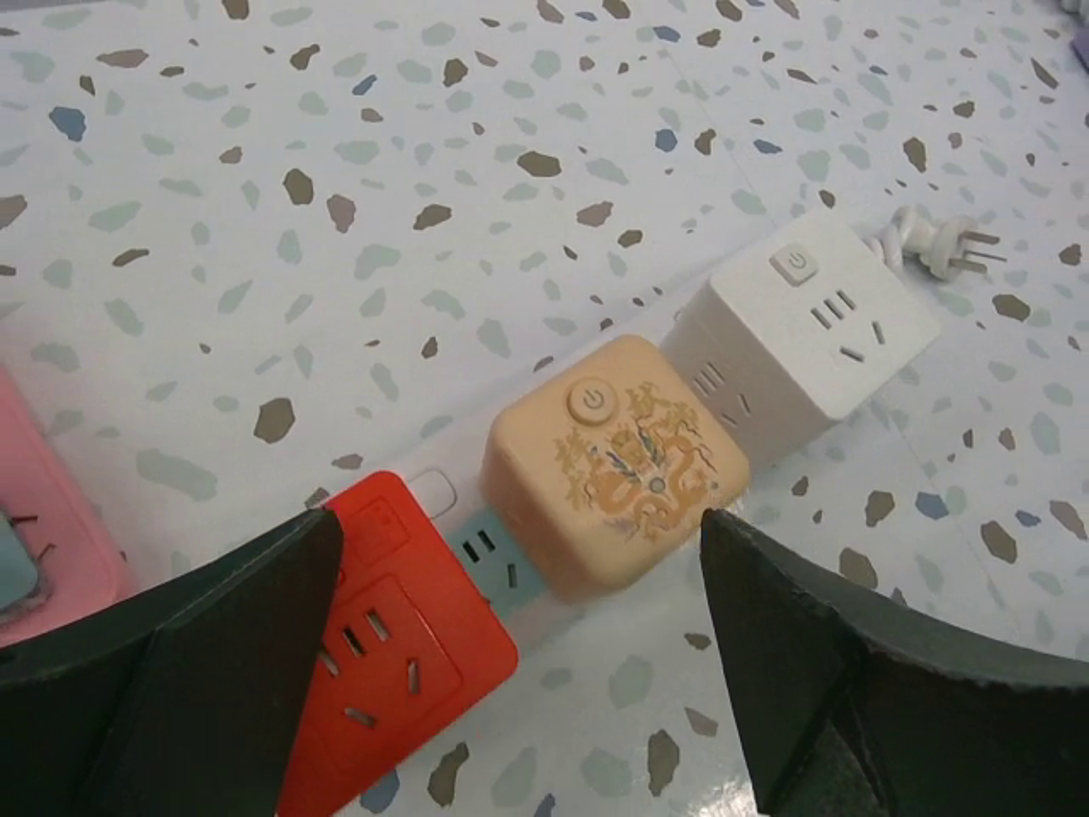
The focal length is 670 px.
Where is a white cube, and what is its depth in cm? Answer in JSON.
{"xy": [809, 349], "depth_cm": 19.8}
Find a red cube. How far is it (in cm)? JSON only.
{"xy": [400, 656], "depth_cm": 14.7}
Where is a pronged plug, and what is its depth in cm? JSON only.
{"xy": [945, 252], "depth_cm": 31.8}
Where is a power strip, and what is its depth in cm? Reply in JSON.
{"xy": [484, 548], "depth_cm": 21.9}
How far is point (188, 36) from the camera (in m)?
0.319
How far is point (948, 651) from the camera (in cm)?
7.2
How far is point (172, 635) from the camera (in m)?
0.081
